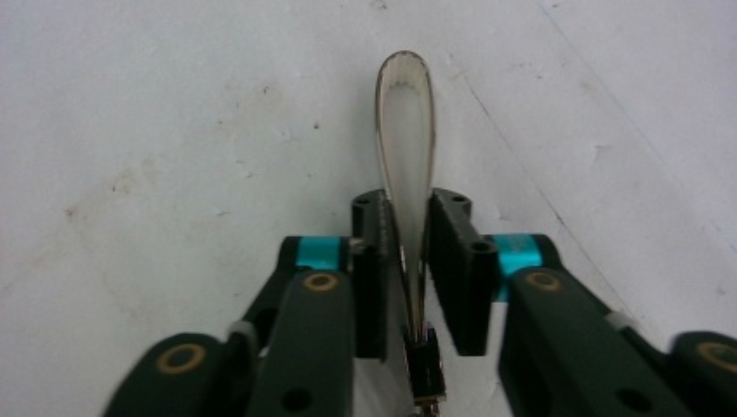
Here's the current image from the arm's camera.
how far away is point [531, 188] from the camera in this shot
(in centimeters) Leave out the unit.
11.1
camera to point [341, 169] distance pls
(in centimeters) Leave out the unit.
11.0
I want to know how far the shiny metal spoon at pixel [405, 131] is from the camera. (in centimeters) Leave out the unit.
9.8
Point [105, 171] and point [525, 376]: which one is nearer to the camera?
point [525, 376]
